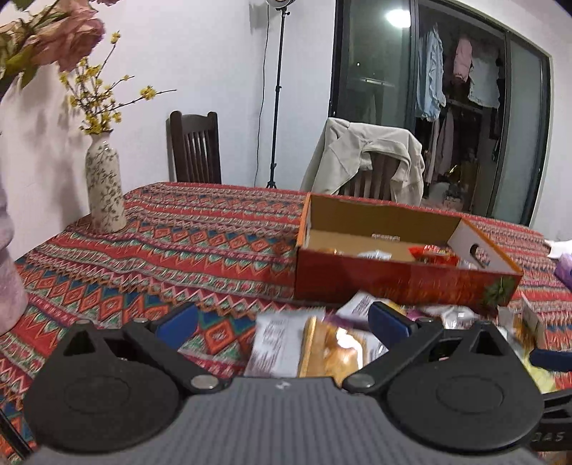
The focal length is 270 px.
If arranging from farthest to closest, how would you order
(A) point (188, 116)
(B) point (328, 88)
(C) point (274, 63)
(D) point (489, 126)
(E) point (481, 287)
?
1. (D) point (489, 126)
2. (B) point (328, 88)
3. (C) point (274, 63)
4. (A) point (188, 116)
5. (E) point (481, 287)

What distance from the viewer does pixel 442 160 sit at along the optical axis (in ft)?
9.521

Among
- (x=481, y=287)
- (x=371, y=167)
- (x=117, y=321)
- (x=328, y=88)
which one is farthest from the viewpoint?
(x=328, y=88)

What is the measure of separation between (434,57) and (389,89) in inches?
35.14

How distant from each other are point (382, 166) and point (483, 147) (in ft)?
10.419

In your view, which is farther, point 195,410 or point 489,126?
point 489,126

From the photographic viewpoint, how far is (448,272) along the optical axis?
0.274 m

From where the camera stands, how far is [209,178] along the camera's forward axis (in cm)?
116.4

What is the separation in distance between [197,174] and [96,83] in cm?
71.6

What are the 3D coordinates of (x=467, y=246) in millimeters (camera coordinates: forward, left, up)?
(423, -349, -15)

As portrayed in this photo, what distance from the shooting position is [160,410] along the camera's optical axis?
0.145 feet

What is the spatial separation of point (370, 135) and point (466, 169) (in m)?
3.159

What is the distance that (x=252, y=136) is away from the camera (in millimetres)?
1722

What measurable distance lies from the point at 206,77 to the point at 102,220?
90.0 cm

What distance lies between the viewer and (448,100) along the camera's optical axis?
250.0 centimetres

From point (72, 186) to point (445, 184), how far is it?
13.562ft

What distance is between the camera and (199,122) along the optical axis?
100.7cm

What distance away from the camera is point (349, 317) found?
246 millimetres

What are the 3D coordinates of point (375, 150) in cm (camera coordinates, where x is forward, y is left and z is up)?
(118.1, -43.5, 41.9)

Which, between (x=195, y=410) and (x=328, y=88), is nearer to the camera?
(x=195, y=410)

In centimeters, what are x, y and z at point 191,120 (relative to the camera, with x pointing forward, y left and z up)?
(93.8, 36.3, 46.3)

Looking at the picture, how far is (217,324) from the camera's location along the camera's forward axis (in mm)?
270
